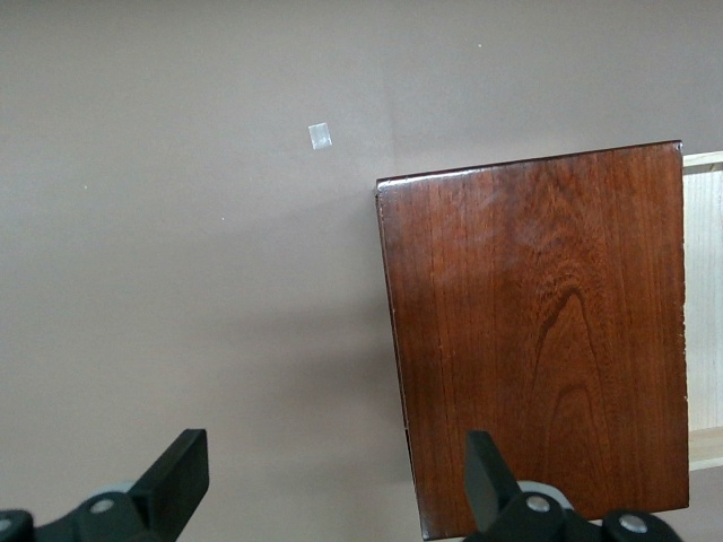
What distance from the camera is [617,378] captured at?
39.1 centimetres

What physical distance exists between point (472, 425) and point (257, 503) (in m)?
0.399

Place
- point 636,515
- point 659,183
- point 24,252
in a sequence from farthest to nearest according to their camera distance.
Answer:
point 24,252 → point 659,183 → point 636,515

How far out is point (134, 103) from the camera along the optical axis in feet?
1.801

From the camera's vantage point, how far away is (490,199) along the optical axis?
1.199 feet

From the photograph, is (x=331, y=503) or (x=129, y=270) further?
(x=331, y=503)

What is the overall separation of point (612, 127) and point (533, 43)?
0.482 ft

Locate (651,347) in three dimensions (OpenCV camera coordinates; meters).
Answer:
(0.255, 0.063, 0.387)

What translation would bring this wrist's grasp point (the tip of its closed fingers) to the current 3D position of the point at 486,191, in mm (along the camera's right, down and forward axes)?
(111, -133, 200)

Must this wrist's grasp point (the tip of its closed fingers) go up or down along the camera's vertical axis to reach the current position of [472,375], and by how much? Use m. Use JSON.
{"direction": "down", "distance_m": 0.026}

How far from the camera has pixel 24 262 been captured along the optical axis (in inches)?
22.80

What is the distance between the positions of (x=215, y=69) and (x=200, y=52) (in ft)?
0.087

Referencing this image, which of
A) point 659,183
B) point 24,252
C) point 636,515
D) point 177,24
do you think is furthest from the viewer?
point 24,252

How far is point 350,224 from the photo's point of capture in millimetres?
574

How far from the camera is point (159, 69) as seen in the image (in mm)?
543

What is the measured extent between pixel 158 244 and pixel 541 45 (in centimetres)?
55.2

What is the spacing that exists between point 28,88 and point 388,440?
658 mm

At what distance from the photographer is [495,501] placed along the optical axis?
4.48 inches

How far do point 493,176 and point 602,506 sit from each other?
0.327m

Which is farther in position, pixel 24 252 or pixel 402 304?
pixel 24 252

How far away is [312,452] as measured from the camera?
62.1 centimetres

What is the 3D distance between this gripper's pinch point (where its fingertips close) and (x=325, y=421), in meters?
0.474

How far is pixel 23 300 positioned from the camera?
1.926 ft

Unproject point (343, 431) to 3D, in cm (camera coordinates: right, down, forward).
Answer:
(-3.0, 22.0, 61.7)

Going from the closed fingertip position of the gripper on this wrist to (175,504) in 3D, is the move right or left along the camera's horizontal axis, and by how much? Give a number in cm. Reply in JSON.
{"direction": "left", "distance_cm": 4.5}

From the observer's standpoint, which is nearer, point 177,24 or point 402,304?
point 402,304

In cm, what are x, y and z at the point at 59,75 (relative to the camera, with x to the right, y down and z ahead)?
(-38.3, -25.2, 54.3)
